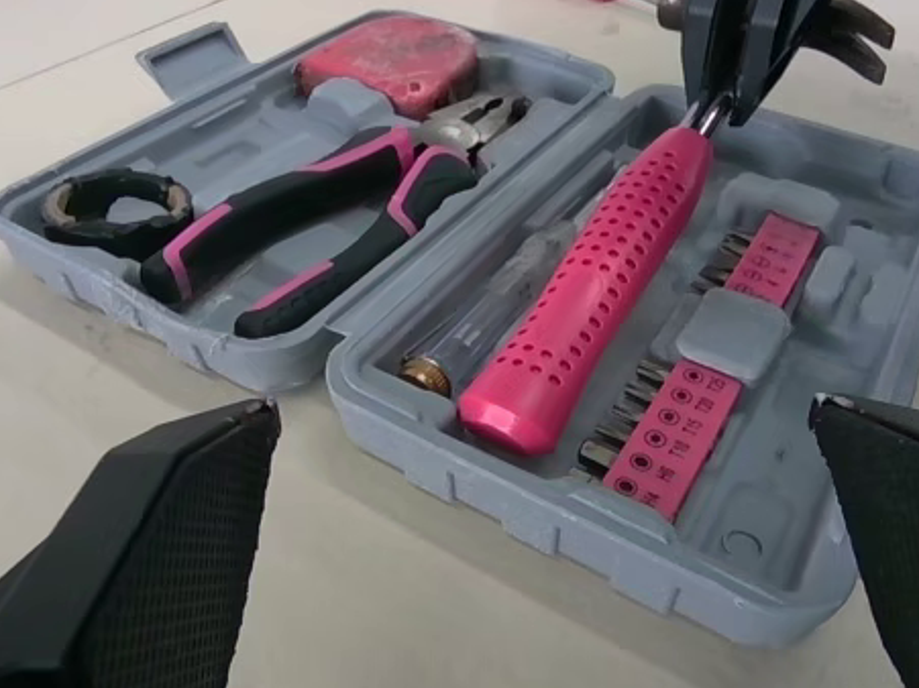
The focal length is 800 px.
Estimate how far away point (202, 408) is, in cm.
19.9
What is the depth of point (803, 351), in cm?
20.8
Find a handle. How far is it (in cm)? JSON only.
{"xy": [518, 406], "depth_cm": 17.3}
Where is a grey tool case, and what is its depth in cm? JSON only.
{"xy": [754, 560], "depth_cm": 16.1}
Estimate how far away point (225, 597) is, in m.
0.084
